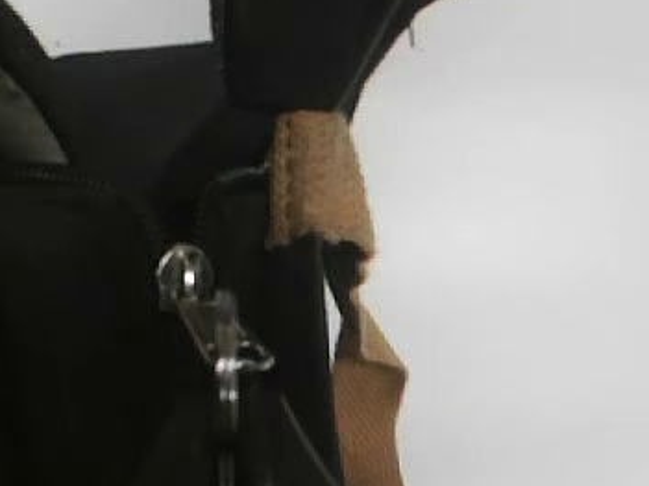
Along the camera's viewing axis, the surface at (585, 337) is 0.438 meters out.
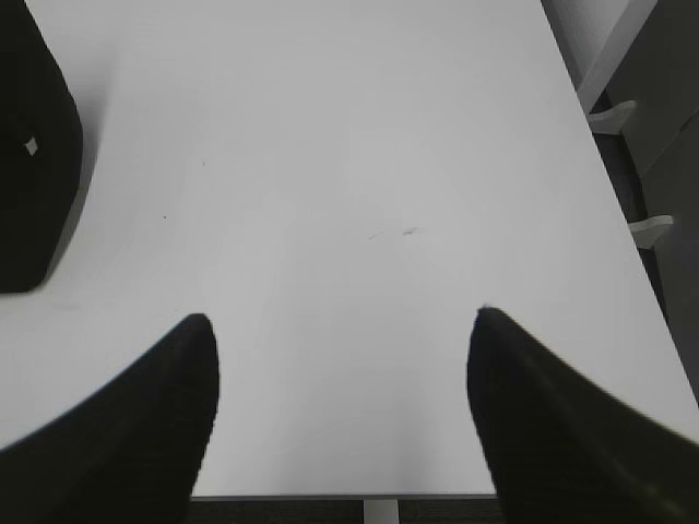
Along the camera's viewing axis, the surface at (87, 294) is 0.353 meters out.
